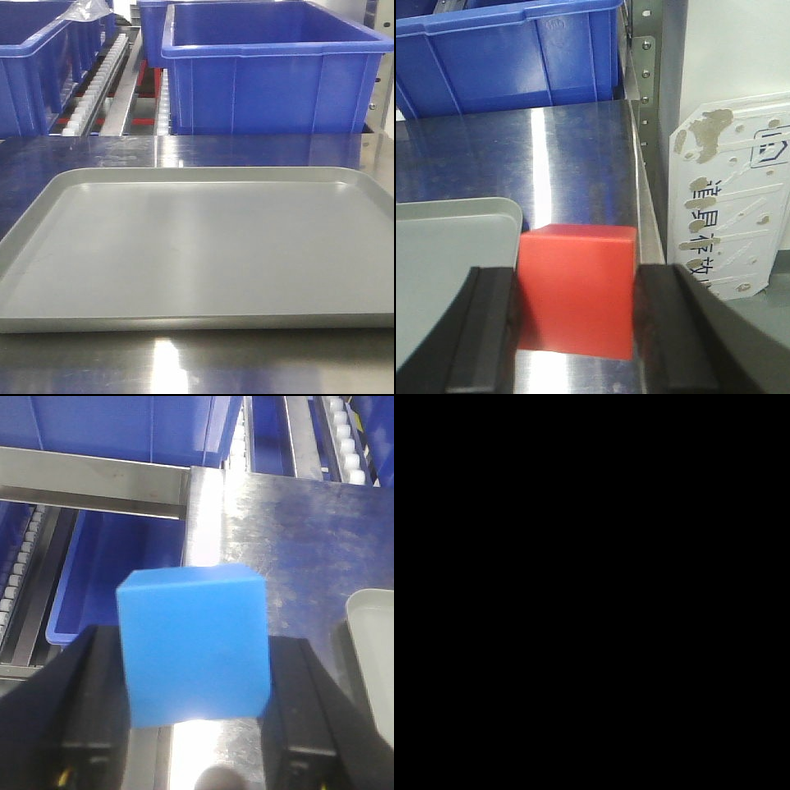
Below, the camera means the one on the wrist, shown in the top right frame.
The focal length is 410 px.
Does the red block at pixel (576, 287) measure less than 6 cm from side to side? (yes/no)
Yes
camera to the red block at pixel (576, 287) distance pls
About 11.0 cm
